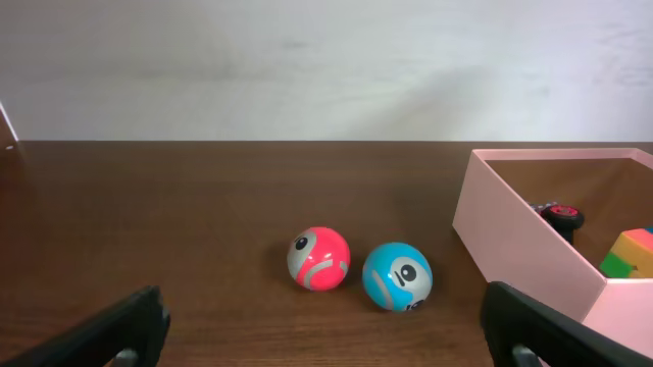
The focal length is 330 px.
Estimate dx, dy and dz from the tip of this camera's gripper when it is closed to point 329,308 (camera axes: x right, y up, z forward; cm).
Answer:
(0.2, -7.7, 20.0)

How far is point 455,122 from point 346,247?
42.3 cm

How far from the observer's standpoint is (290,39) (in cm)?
53.8

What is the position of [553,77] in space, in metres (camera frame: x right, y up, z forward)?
(0.401, 0.189, 0.584)

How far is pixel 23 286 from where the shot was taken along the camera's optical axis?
12.20 inches

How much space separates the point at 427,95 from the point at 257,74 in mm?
300

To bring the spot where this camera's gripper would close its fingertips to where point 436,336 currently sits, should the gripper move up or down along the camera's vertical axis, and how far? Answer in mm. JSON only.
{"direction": "down", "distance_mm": 92}

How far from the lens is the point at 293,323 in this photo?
28.1 centimetres

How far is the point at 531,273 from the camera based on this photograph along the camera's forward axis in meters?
0.263

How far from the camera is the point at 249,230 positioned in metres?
0.389

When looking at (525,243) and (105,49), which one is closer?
(525,243)

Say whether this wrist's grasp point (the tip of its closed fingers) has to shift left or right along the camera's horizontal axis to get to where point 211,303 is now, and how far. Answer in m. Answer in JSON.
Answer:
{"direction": "left", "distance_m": 0.104}

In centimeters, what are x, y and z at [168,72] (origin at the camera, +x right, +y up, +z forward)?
(-27.0, 18.9, 55.8)

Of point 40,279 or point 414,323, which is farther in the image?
point 40,279

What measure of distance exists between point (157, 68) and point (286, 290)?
0.453 metres

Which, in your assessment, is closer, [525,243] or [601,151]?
[525,243]

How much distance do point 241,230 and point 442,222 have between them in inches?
9.61

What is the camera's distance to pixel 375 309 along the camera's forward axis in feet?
0.968

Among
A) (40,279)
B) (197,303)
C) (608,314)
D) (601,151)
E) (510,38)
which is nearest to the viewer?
(608,314)

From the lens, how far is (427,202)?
44.8 cm

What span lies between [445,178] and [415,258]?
26.3 centimetres

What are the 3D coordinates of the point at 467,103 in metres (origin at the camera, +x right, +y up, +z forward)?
(0.255, 0.148, 0.602)

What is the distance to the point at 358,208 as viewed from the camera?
434mm

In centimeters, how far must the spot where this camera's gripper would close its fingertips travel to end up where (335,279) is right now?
20.3

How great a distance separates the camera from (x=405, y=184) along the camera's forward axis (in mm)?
492

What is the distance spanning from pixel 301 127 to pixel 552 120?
476 millimetres

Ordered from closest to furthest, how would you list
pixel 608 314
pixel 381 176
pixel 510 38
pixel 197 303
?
pixel 608 314
pixel 197 303
pixel 381 176
pixel 510 38
